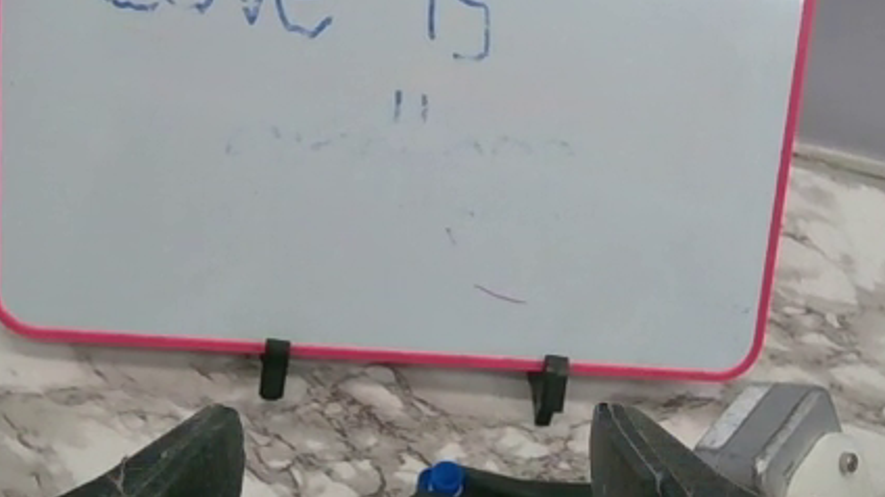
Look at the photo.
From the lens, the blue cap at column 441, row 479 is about 0.365 meters away.
